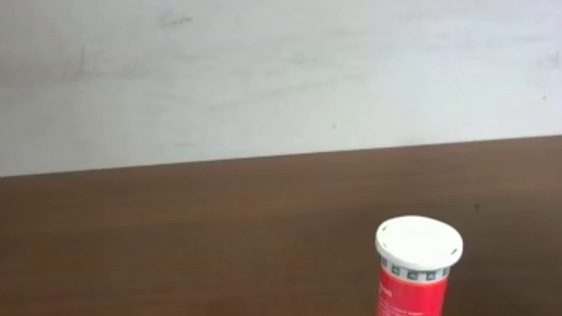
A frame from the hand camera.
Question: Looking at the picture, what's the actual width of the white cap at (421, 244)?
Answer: I'd say 3.5 cm.

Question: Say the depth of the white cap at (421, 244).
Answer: I'd say 19.9 cm.

